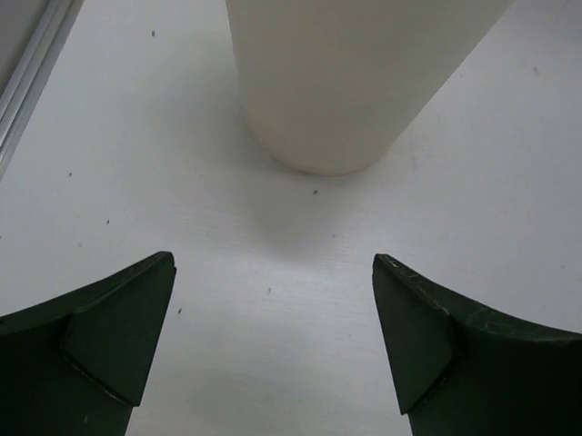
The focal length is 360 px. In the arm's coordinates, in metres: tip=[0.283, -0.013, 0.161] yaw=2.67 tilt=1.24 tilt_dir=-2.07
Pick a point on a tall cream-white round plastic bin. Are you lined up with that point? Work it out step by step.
Tall cream-white round plastic bin: pixel (338, 73)
Spot straight below the gripper: (260, 306)
Error right in the picture ≈ 0.035 m
Error up in the picture ≈ 0.104 m
Picture right, in the arm's axes = (cos(yaw), sin(yaw)) = (cos(2.67), sin(2.67)) = (-0.891, 0.454)
Picture up, in the arm's axes = (-sin(yaw), cos(yaw)) = (-0.454, -0.891)
Move = error right · picture right + error up · picture up = 0.035 · (-0.891, 0.454) + 0.104 · (-0.454, -0.891) = (-0.078, -0.077) m
New position = tip + move = (0.283, -0.013) + (-0.078, -0.077) = (0.205, -0.090) m
Length of the move = √((-0.078)² + (-0.077)²) = 0.110 m
Lined up (within 0.02 m)? 0.110 ≥ 0.02, so no
